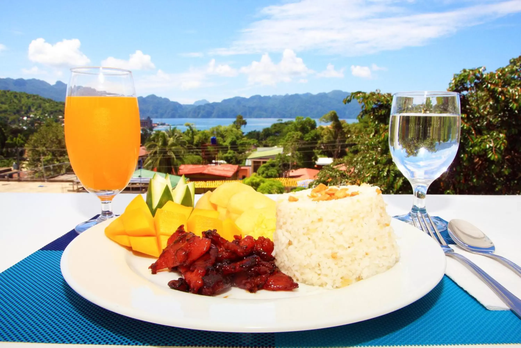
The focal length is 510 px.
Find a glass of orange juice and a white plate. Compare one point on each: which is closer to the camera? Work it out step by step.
Glass of orange juice: at (102, 132), depth ≈ 53.3 cm
White plate: at (238, 304), depth ≈ 33.6 cm
Comparison: 33.6 < 53.3
Closer to the camera: white plate
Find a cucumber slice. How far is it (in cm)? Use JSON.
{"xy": [158, 193], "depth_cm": 54.0}
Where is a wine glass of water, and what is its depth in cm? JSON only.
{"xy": [423, 142], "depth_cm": 52.5}
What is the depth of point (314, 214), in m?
0.438
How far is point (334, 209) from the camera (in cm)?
43.6
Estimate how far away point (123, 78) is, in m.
0.541
